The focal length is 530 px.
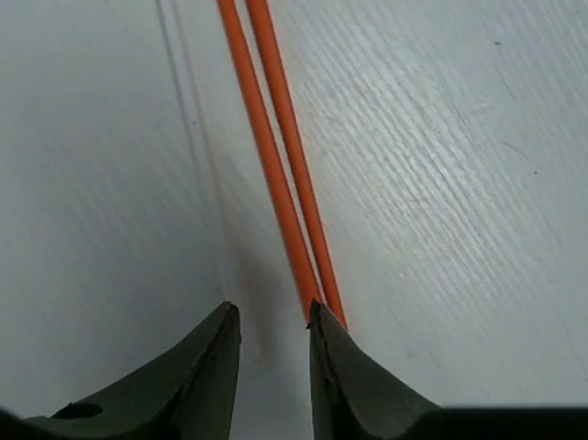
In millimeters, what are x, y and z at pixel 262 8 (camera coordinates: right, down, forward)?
(-10, -69, 180)

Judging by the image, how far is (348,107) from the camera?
0.604 ft

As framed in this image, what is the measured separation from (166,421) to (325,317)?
0.064m

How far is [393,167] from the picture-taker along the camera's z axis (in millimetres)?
186

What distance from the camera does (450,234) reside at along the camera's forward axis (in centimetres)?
18.7

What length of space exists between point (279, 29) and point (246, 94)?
2.4 cm

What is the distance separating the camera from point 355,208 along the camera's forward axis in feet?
0.612

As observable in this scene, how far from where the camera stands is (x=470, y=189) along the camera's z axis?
0.611 ft

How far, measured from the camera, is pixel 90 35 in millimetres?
182

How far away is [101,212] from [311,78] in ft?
0.283

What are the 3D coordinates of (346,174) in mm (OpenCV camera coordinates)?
(18, -16, 186)

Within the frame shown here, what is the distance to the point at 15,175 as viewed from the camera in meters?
0.185

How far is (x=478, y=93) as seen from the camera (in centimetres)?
18.4

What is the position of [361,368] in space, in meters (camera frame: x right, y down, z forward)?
(0.012, 0.027, 0.095)

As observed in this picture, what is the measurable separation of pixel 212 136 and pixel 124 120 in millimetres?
31

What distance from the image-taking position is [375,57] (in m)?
0.183

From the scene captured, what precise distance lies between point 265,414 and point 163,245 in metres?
0.072

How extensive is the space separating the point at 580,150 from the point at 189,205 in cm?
13.7
